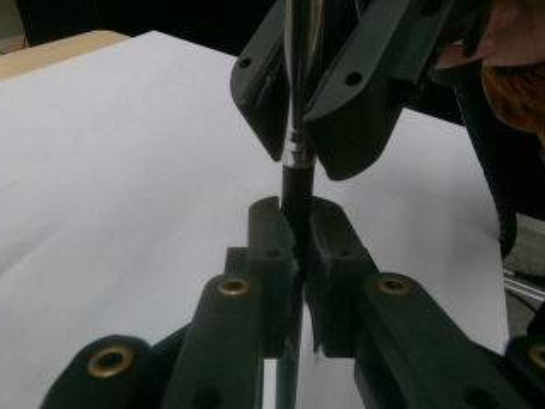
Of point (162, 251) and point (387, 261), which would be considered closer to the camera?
point (162, 251)

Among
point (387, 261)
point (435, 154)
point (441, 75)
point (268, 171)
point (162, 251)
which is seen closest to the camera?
point (441, 75)

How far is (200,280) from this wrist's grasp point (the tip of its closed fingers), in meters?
0.13

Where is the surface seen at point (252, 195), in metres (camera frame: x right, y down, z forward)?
(-0.016, -0.008, 0.302)

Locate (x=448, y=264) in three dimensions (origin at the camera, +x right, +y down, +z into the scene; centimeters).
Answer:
(13.1, 4.5, 28.0)

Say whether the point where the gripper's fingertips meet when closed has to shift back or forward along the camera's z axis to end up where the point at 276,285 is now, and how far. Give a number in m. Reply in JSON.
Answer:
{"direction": "back", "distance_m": 0.040}

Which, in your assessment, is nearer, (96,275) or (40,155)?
(96,275)

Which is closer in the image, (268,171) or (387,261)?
(387,261)

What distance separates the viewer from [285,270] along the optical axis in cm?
7.3

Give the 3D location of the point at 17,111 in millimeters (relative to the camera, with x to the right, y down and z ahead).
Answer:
(-237, -86, 331)

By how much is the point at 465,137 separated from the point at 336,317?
45.4 cm

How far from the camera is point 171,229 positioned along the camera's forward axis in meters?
0.26

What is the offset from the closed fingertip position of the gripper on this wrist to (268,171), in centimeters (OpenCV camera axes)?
(-0.9, -3.7, 21.7)

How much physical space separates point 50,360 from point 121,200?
0.12 m

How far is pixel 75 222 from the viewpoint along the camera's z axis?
245mm

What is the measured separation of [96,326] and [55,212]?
99mm

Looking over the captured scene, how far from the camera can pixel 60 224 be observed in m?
0.24

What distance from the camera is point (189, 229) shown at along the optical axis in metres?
0.26

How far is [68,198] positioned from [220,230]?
112 mm

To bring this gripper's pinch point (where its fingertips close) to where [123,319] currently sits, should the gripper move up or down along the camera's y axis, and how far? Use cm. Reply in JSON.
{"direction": "down", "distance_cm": 5.6}

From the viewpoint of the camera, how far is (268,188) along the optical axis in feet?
1.02

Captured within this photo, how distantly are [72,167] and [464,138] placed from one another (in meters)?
0.43

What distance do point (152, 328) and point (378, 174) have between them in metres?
0.25

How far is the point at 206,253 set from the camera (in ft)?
0.81

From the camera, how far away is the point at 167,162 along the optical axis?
0.31 m

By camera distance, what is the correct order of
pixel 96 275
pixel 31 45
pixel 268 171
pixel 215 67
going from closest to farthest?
pixel 96 275 → pixel 268 171 → pixel 215 67 → pixel 31 45

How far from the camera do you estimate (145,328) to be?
0.20 metres
